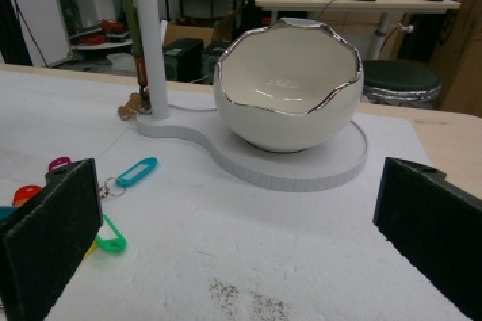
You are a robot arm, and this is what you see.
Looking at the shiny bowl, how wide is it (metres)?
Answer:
0.129
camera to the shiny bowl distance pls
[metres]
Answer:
0.310
